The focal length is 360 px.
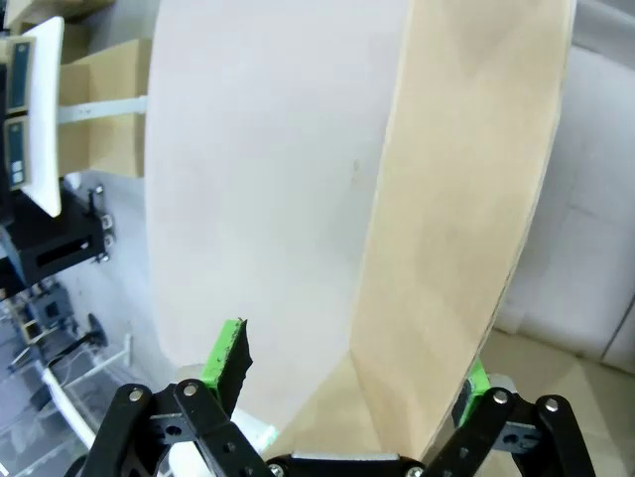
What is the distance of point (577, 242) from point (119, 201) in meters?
2.306

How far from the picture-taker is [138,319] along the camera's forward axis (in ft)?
7.615

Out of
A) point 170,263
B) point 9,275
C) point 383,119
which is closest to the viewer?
point 383,119

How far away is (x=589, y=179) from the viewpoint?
216mm

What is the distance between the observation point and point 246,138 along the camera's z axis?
1.207 ft

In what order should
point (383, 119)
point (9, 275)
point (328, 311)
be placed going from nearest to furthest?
point (383, 119) < point (328, 311) < point (9, 275)

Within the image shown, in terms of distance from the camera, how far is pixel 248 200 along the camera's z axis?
15.40 inches

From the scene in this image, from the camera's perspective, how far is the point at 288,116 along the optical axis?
33.5cm

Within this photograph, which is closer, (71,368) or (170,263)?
(170,263)

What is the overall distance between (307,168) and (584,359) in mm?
322

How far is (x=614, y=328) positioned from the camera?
0.764 ft

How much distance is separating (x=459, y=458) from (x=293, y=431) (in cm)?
10.4

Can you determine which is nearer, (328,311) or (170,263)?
(328,311)

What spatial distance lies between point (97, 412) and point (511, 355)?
3353 mm

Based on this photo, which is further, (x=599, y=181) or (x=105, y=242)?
(x=105, y=242)

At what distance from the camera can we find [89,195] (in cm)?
214.2

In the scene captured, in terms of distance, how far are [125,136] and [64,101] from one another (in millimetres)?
367

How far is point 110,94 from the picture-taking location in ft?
4.168

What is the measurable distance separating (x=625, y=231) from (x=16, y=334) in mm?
4529

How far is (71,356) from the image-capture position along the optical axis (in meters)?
2.771

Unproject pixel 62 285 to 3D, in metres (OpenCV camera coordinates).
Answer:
(-2.661, 0.437, 3.077)

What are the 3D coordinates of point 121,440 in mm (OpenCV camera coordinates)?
(-52, 52, 75)

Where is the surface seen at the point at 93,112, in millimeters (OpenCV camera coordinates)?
(-689, -403, 910)
